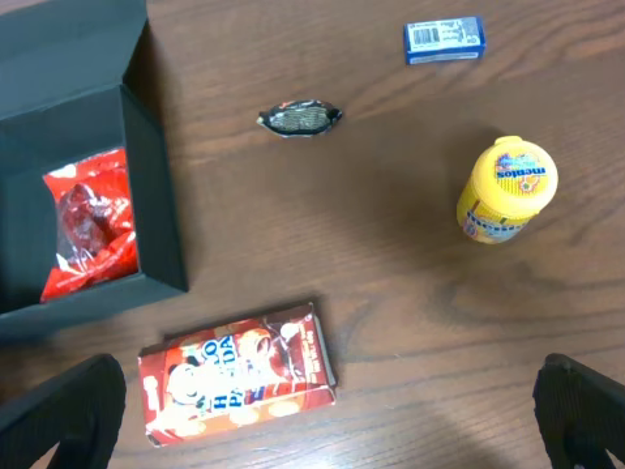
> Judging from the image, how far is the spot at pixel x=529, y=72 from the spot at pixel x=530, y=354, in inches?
Somewhere around 10.8 inches.
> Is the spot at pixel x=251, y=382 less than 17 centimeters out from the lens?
Nope.
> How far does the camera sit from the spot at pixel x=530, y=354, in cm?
I'd say 33.4 centimeters.
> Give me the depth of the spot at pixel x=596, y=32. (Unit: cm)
Its depth is about 41.7 centimeters.
